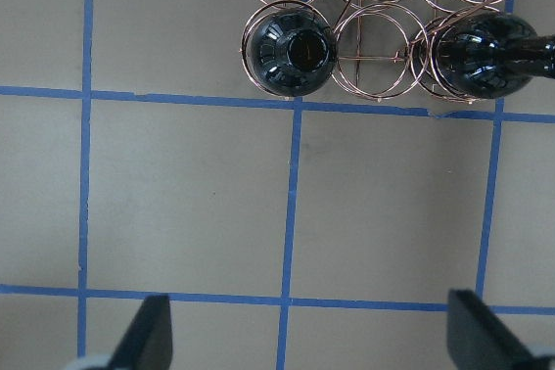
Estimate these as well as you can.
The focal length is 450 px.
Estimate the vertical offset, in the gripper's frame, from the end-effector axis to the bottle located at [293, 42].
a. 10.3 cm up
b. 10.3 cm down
a

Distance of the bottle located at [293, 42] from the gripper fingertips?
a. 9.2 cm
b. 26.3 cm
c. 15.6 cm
c

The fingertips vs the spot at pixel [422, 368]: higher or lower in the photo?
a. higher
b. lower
a

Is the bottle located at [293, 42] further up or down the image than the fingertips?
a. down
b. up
b

